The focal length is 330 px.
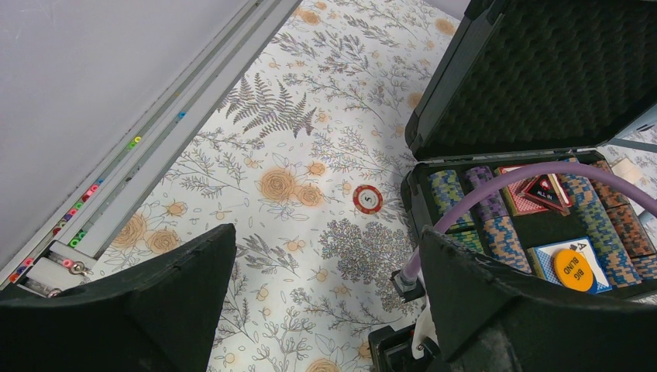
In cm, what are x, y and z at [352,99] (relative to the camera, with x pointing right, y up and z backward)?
(3.3, 13.3, -49.1)

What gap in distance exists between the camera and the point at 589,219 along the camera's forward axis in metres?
0.43

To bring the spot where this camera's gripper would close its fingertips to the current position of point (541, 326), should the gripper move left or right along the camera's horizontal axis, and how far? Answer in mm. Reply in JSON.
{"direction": "right", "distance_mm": 42}

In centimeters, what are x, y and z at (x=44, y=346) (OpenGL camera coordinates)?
(-4.6, -2.5, -5.3)

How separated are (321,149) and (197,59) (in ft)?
0.79

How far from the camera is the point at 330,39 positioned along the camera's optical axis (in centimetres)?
53.0

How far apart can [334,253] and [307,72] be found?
10.60 inches

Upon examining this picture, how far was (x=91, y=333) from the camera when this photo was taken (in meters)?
0.06

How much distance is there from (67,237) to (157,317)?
0.36 m

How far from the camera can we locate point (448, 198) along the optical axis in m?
0.39

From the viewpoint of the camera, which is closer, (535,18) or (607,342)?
(607,342)

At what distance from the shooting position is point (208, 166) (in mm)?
398

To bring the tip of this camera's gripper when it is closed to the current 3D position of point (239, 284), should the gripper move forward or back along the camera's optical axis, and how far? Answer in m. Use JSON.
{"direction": "forward", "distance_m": 0.206}

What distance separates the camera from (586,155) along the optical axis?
0.48 m

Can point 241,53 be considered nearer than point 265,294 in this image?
No

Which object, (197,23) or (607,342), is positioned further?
(197,23)

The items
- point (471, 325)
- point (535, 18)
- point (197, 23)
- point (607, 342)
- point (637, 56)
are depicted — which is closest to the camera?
point (607, 342)

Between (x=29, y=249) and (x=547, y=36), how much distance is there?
0.57m

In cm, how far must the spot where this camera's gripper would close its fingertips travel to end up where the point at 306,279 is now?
24.1

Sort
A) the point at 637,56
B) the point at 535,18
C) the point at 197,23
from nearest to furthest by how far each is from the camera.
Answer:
the point at 535,18 → the point at 637,56 → the point at 197,23

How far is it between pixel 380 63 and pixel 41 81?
1.408 feet

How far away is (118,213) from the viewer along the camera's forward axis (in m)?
0.37

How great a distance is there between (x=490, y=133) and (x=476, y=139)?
0.02m

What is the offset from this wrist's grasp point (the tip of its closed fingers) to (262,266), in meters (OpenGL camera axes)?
(-0.073, -0.066, -0.219)

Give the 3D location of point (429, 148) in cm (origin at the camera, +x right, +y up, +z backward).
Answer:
(11.8, 4.9, -39.4)

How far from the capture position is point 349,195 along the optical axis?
1.405 ft

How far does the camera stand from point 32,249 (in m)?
0.35
